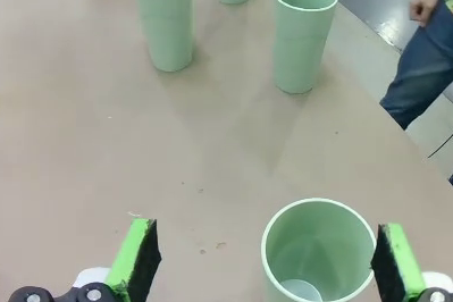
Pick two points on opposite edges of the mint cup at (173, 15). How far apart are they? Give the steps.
True size ≈ 7.8 cm
Endpoints: (140, 15), (192, 15)
Size in the image = 192 - 140 = 52 px
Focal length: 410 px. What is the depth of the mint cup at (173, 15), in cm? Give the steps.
Distance = focal length · true size / size in the image = 410 · 7.8 / 52 = 61.5 cm
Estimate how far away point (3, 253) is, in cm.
42.9
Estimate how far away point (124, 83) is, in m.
0.636
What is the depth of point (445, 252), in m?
0.441
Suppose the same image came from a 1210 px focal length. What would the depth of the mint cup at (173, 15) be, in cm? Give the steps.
Distance = focal length · true size / size in the image = 1210 · 7.8 / 52 = 181.5 cm
